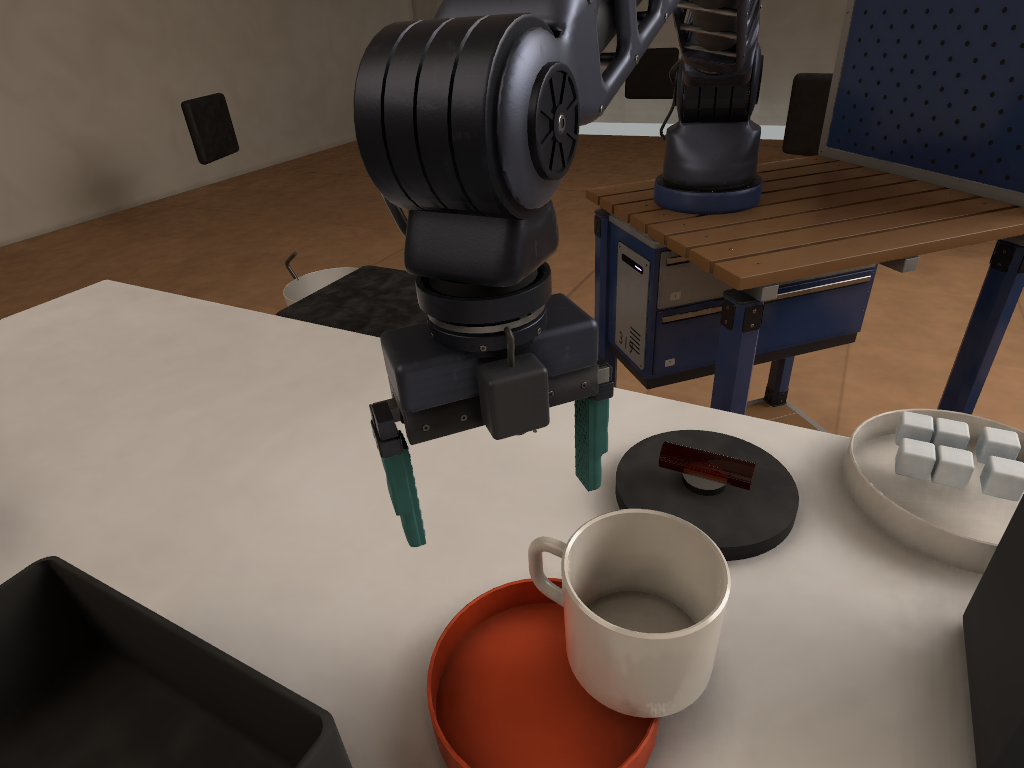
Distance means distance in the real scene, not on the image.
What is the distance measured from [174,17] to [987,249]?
19.327 ft

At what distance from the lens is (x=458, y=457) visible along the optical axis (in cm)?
71.8

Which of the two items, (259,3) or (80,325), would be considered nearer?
(80,325)

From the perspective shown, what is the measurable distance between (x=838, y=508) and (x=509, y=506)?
1.085ft

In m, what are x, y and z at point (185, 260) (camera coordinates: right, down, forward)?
(-1.984, -0.751, 3.707)

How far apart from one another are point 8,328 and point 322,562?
37.73 inches

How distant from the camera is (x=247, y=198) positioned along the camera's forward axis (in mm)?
4939

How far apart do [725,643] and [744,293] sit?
583 millimetres

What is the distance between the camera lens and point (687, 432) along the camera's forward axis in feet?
2.301

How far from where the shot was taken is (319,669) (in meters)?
0.495

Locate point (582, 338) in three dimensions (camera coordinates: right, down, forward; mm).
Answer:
(38, -24, 326)

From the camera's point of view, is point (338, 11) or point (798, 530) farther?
point (338, 11)

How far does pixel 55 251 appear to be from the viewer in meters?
4.034

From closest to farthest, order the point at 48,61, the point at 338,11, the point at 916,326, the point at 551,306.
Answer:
the point at 551,306
the point at 916,326
the point at 48,61
the point at 338,11

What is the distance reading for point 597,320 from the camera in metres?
1.454

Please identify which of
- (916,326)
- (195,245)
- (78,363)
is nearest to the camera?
(78,363)

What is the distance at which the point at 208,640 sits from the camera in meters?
0.525

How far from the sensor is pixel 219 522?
0.649m

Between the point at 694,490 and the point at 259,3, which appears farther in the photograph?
the point at 259,3

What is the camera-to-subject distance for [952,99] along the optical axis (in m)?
1.122

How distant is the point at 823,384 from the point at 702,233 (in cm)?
135.7

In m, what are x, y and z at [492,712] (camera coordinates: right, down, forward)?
(-0.014, 0.243, 0.451)

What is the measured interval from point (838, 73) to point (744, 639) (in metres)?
1.345
